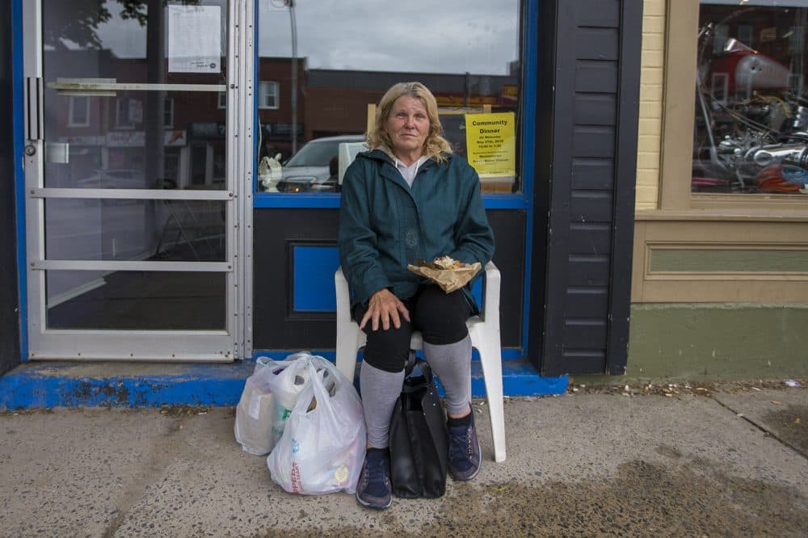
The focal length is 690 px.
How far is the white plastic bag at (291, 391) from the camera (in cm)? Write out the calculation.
Endpoints: (332, 364), (272, 444)
True size ≈ 40.4 cm
Apparent size = sqrt((332 - 272)^2 + (444 - 364)^2) = 100 px
Distance = focal length * true size / apparent size = 690 * 40.4 / 100 = 278.8 cm
